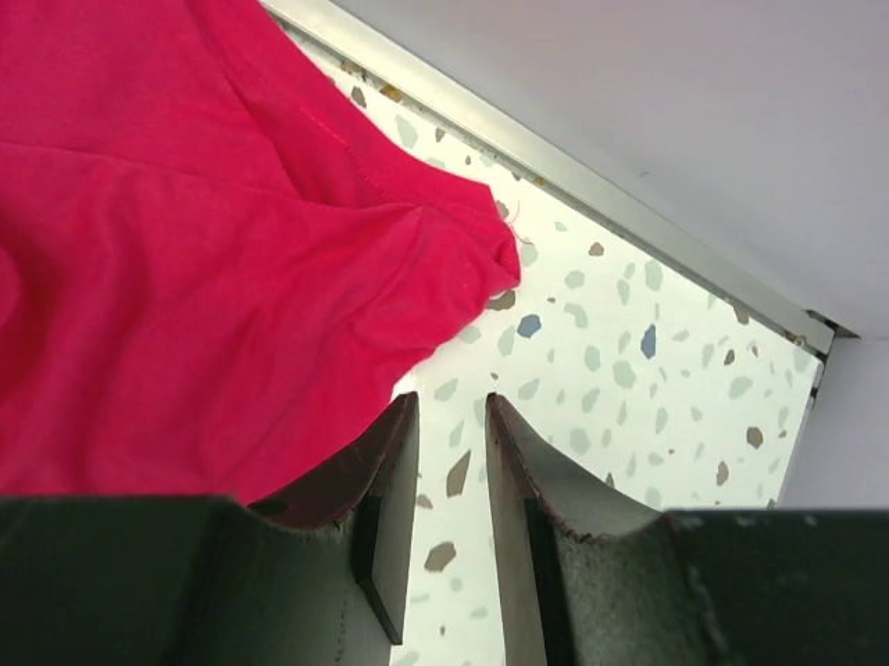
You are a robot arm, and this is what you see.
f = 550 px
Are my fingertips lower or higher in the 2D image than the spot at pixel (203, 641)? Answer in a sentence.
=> The fingertips are higher in the 2D image.
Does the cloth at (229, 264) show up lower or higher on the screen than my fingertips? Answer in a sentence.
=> In the image, the cloth at (229, 264) appears higher than the fingertips.
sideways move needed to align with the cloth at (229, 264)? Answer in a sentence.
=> It's 9.8 cm to the left.
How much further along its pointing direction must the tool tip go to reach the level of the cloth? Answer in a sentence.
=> That'd be 9.7 cm.
